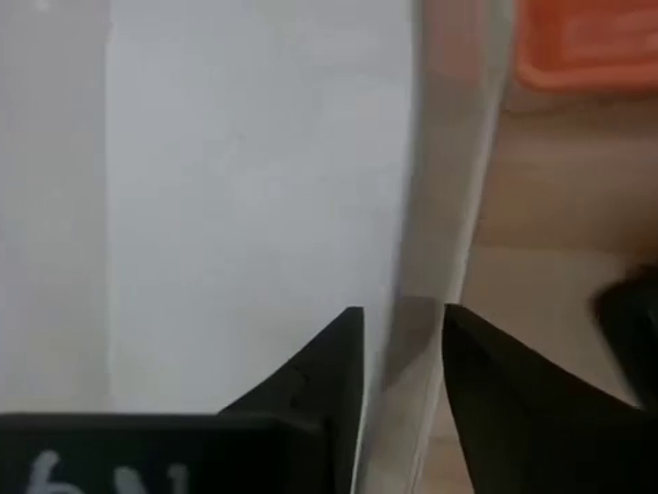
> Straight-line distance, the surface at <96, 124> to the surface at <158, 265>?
Around 3.0 inches.
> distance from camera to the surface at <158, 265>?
Around 8.8 inches.
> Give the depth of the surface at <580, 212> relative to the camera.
Around 6.5 inches.
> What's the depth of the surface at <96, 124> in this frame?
Around 9.0 inches.
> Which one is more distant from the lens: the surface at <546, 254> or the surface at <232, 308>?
The surface at <232, 308>.
